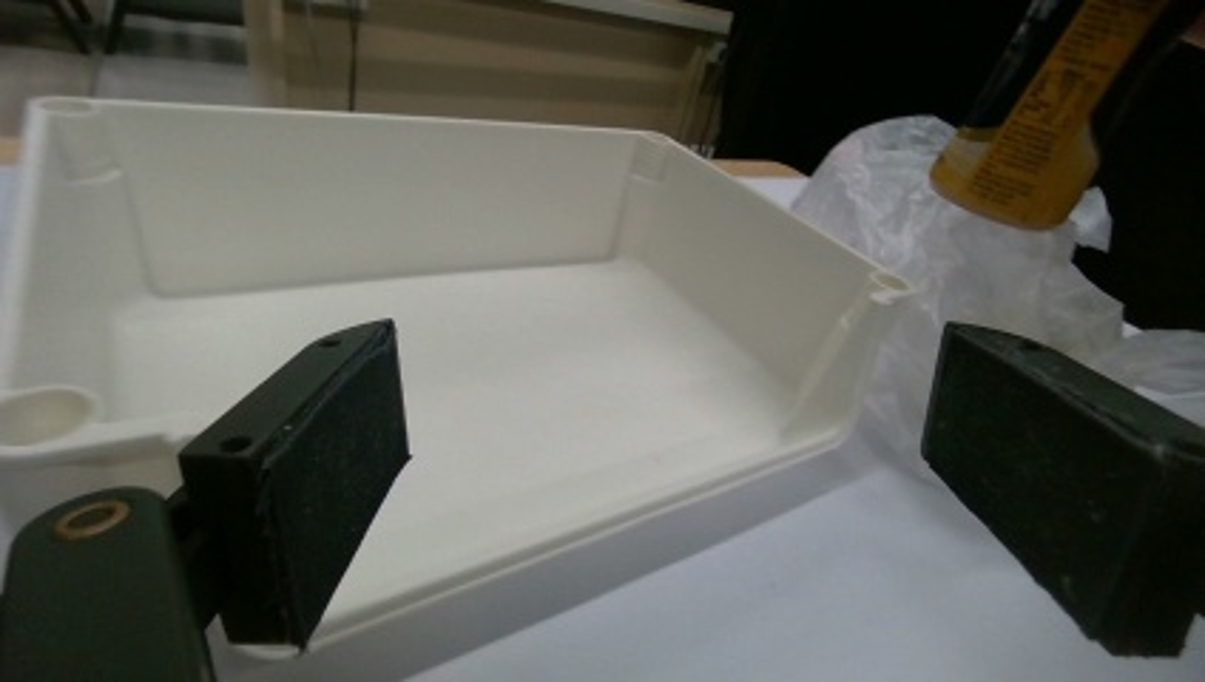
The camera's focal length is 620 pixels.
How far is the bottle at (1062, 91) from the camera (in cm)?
24.0
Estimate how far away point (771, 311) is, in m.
0.315
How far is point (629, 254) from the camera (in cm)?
39.3
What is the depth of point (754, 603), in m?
0.211
